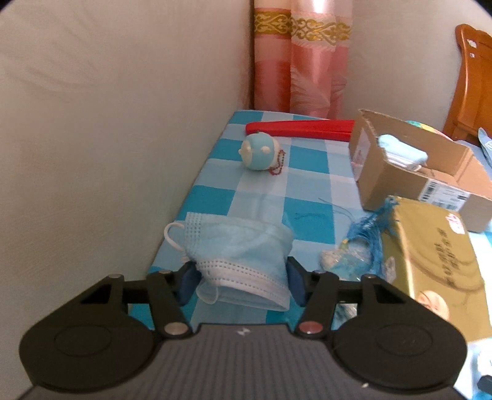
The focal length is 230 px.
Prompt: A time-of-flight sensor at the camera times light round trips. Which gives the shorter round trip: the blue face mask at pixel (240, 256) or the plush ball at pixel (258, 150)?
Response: the blue face mask

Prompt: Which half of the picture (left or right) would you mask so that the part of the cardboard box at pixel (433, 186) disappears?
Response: right

